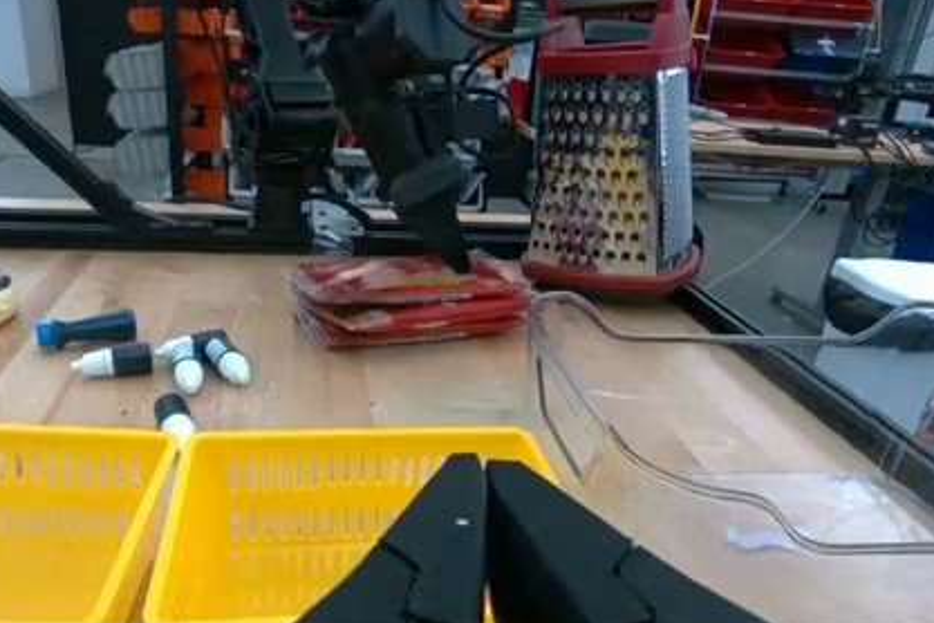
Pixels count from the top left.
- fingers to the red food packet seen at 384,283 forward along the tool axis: 42.9 centimeters
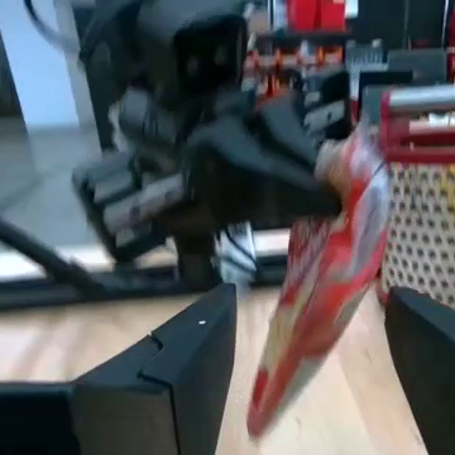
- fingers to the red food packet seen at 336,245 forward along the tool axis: 4.0 centimeters
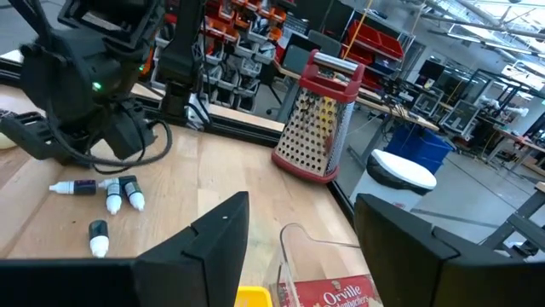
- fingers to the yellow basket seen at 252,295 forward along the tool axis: 11.1 centimeters
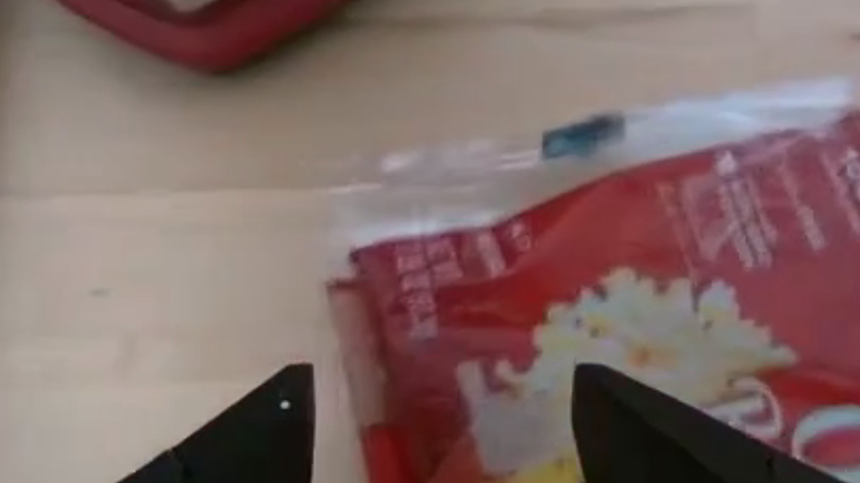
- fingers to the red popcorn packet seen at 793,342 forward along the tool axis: 1.9 centimeters
